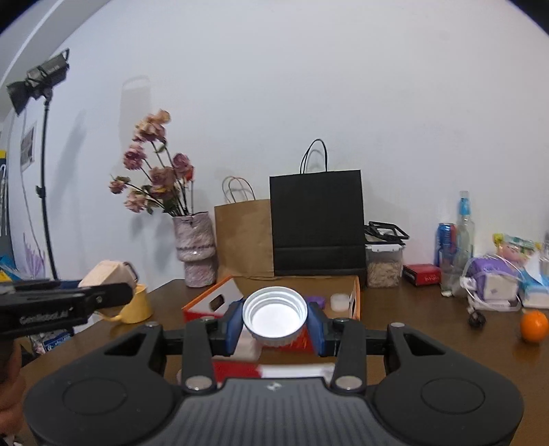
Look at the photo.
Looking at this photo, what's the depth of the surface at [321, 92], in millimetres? About 687 millimetres from the camera.
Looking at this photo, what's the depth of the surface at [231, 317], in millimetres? Somewhere near 112 millimetres.
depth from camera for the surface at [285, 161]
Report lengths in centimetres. 76.4 centimetres from the camera.
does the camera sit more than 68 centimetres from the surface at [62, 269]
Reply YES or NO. YES
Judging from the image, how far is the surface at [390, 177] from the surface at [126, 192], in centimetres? My estimate is 102.7 centimetres.
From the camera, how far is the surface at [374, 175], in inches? 27.7 inches, roughly.
